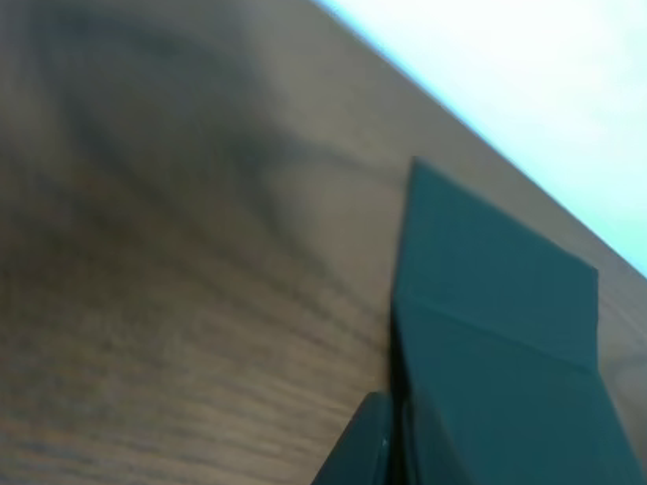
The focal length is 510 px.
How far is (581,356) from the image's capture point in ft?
1.126

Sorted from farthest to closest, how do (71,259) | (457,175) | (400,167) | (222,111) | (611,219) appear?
1. (611,219)
2. (457,175)
3. (400,167)
4. (222,111)
5. (71,259)

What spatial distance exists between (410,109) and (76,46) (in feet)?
0.538

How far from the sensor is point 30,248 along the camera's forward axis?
170 mm

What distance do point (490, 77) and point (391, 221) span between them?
12.5 centimetres

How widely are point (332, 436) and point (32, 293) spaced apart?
0.124 m

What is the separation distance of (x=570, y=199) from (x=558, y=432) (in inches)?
7.49

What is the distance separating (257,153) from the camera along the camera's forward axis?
222 millimetres

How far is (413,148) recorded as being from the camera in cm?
27.9

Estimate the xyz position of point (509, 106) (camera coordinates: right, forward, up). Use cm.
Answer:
(12.3, 32.4, 9.0)

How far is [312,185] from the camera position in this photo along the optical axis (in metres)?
0.236

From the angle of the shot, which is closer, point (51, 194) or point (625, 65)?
point (51, 194)

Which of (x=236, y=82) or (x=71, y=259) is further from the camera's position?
(x=236, y=82)

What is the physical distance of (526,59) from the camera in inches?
11.44

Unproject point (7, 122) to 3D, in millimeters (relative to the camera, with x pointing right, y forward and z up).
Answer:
(-97, 172, 38)

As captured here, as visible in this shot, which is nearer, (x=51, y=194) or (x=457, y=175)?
(x=51, y=194)

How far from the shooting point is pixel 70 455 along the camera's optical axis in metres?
0.165

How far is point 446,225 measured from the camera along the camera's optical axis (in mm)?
283

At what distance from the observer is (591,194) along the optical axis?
1.234ft

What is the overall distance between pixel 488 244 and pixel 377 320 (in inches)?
4.03

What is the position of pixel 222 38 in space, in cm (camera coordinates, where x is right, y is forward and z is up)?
(-4.2, 22.2, 8.6)

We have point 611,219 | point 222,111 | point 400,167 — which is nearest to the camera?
point 222,111

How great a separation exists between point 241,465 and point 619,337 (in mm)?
329
